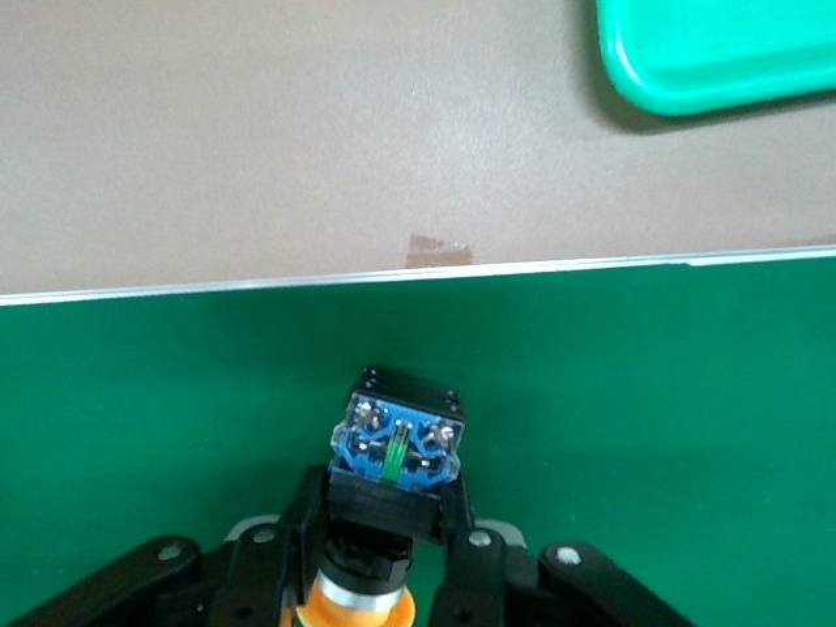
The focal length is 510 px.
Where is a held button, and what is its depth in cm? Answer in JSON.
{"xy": [393, 451], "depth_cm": 14.2}
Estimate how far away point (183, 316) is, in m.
0.166
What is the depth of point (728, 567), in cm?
17.7
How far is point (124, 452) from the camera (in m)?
0.174
